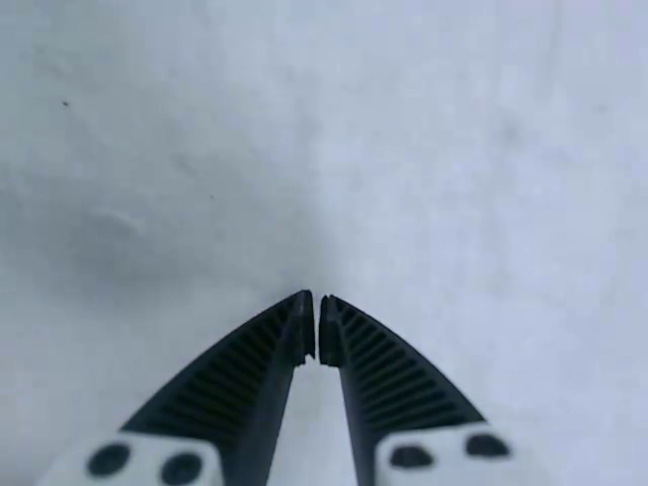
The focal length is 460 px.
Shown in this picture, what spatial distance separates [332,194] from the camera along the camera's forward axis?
118 mm

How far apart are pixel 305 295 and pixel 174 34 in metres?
0.070

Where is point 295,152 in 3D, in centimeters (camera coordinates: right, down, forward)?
(-1.0, -2.3, 11.5)

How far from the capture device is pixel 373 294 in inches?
5.04

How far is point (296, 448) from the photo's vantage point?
15.1cm

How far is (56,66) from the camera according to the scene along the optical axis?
0.108 m

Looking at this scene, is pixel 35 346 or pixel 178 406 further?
pixel 35 346

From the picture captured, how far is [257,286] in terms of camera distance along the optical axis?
0.129 meters

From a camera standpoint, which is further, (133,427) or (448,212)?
(448,212)

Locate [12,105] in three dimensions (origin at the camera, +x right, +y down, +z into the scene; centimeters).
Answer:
(-7.9, -3.4, 11.2)

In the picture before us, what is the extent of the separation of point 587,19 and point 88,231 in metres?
0.134

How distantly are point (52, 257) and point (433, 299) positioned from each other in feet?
0.352

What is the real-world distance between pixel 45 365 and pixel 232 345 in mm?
78

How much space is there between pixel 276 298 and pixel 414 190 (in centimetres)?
4.9

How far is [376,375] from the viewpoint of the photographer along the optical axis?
0.312 feet

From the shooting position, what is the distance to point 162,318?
5.30 inches

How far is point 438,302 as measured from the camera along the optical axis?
12.8 cm

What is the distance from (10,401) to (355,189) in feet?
0.430

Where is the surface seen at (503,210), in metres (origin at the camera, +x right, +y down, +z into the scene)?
(0.043, -0.009, 0.117)

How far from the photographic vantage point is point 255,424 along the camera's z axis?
8.8cm

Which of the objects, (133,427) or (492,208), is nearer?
(133,427)
